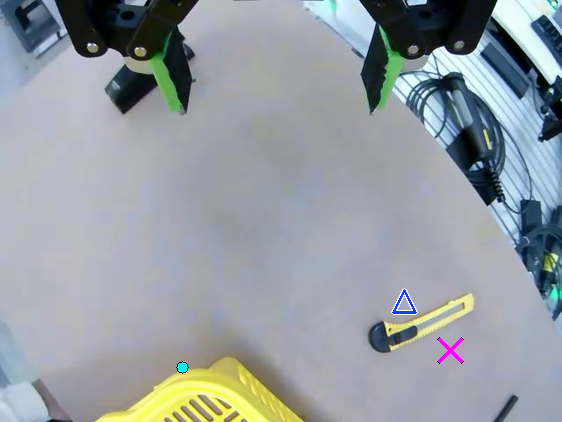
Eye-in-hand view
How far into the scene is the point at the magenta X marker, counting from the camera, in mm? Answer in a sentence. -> In camera coordinates, the point at the magenta X marker has a depth of 328 mm.
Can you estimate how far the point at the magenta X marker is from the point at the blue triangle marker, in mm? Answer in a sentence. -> Measured point to point, the point at the blue triangle marker and the point at the magenta X marker are 99 mm apart.
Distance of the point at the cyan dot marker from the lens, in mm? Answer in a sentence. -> From the lens, the point at the cyan dot marker is about 300 mm away.
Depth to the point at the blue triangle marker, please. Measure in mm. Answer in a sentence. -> The point at the blue triangle marker has a depth from the camera of 335 mm.
